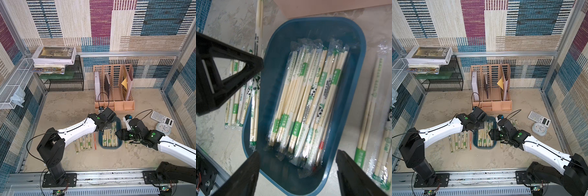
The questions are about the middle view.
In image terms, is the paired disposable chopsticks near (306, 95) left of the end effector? no
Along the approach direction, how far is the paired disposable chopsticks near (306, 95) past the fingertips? Approx. 13.7 cm.
